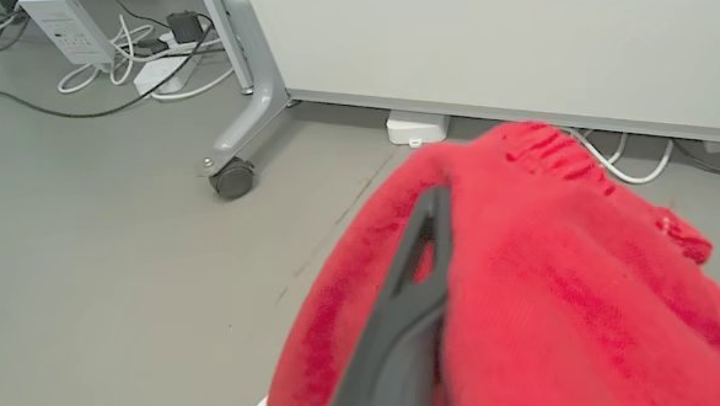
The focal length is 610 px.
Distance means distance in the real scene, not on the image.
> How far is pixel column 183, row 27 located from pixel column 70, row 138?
0.35m.
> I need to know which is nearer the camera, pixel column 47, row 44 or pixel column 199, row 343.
Pixel column 199, row 343.
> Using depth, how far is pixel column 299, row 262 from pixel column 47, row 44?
1.16m.
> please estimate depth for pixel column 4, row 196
1.13m.
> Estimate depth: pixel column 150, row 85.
1.29m.
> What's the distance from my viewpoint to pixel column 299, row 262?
0.82m.
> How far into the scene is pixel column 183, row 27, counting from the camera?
1.40m.
